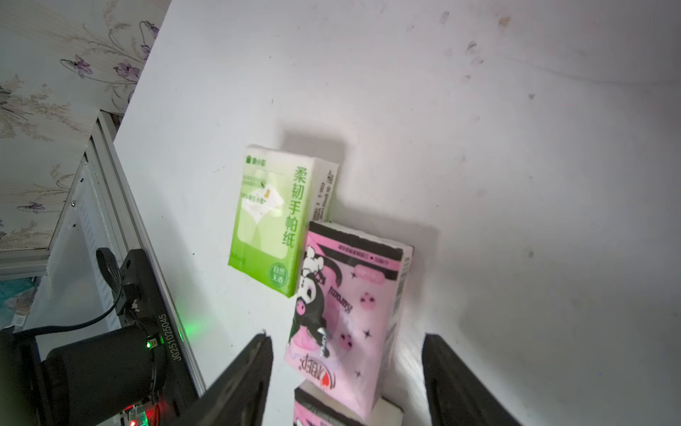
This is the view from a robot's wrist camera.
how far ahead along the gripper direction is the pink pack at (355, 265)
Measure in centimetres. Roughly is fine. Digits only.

2

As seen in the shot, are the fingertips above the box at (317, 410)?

Yes

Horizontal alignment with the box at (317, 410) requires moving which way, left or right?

left

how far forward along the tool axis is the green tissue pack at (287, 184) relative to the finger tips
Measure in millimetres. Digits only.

54

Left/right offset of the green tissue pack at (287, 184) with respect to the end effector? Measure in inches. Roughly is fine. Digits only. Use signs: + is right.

-1

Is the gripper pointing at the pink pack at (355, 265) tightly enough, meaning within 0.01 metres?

No

